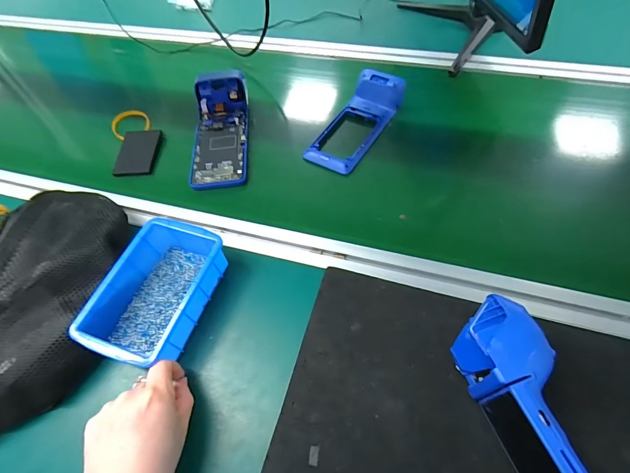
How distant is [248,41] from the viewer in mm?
679

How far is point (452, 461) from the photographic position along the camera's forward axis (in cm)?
28.8

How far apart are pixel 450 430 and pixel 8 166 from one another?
1.638 m

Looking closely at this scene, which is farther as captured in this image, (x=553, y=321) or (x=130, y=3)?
(x=130, y=3)

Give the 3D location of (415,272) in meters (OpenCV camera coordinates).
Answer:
(0.117, 0.042, 0.401)

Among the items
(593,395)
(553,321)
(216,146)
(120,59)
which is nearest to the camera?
(593,395)

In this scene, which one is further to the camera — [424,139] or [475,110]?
[424,139]

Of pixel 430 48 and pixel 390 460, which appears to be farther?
pixel 430 48

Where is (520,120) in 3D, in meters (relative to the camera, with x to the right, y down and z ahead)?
(0.374, -0.211, 0.621)

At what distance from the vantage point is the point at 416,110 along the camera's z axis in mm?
782

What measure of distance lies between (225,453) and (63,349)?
0.186 m

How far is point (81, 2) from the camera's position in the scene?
1368 mm

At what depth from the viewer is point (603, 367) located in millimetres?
324

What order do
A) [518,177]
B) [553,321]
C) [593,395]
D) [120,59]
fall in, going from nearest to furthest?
[593,395], [553,321], [518,177], [120,59]

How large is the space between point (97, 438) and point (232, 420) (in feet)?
0.358

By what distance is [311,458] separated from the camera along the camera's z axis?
0.294 metres

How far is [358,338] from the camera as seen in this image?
0.344 meters

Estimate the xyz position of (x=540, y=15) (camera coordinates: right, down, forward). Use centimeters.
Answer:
(29.3, -28.8, 44.5)

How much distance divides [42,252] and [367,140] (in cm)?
43.2

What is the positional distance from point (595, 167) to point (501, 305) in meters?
0.428

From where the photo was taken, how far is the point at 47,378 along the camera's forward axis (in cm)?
32.8

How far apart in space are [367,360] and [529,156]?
0.521 meters

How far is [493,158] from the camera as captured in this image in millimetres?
689
